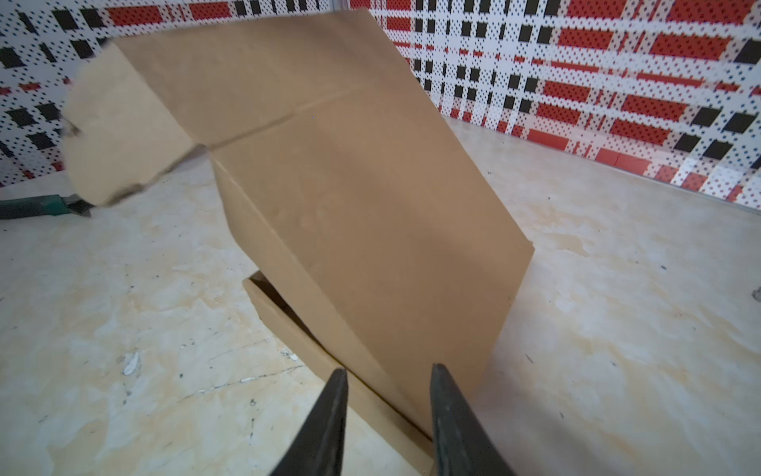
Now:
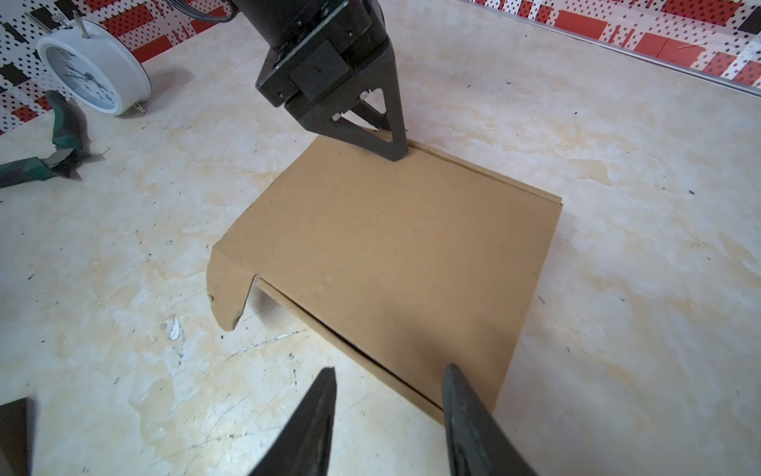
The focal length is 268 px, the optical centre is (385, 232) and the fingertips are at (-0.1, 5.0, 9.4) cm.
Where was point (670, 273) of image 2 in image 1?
[658, 340]
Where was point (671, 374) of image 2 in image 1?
[681, 452]
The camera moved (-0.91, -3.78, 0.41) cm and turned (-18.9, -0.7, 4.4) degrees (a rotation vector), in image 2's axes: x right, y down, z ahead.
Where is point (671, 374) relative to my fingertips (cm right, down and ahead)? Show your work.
Same point in image 1: (681, 452)
Lens distortion: small
With the camera's turn undone = (681, 452) rotated by (18.9, 0.7, -4.4) degrees = (648, 316)
Parallax in y = 316 − 374 = -58 px
Pixels from centre = 316 − 232 = 84 px
Depth = (focal length × move down − pixels from centre × move ahead) / parallax = (268 × (-3.78) − 84 × 0.41) / (-58) = (-1013.04 − 34.44) / (-58) = -1047.48 / (-58) = 18.1 cm
Right of the camera ≈ 19.4 cm
Down from the camera ≈ 9.1 cm
Offset = (right, down, depth) − fingertips = (19.4, 9.1, 18.1) − (-0.1, 5.0, 9.4) = (19.5, 4.1, 8.7) cm
If I closed now, would that point be between the fingertips? no
